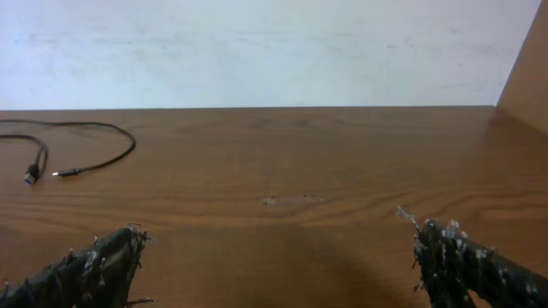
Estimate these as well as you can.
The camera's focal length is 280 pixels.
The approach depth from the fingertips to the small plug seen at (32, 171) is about 26.5 cm.
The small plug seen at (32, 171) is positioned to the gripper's left.
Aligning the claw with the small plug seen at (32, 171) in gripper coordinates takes 33.5 cm to the left and 11.2 cm down.
